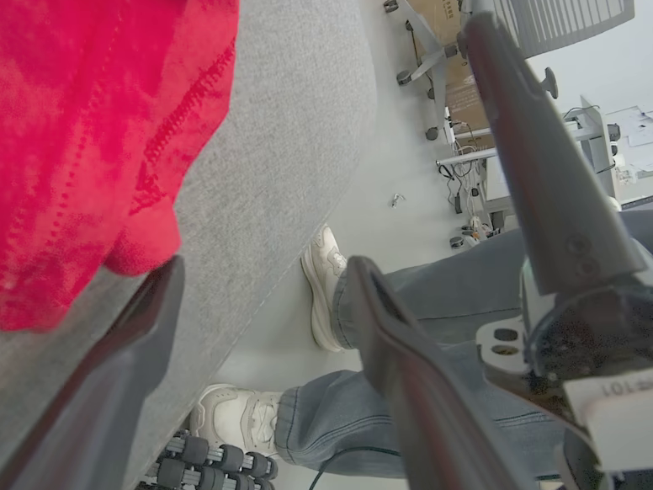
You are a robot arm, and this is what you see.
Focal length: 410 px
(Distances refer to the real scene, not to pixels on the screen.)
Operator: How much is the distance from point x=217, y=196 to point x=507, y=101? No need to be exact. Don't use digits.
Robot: nine centimetres
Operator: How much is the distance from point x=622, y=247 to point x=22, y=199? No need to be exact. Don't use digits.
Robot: thirteen centimetres
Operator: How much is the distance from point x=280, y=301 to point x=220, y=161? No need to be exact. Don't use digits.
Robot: sixty-nine centimetres
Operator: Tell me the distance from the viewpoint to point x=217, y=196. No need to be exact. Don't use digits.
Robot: fourteen centimetres
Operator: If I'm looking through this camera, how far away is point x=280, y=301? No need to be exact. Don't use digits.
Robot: eighty-two centimetres
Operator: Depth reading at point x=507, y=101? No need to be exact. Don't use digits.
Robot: twelve centimetres
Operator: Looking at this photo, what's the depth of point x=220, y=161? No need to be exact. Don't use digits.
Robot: fourteen centimetres
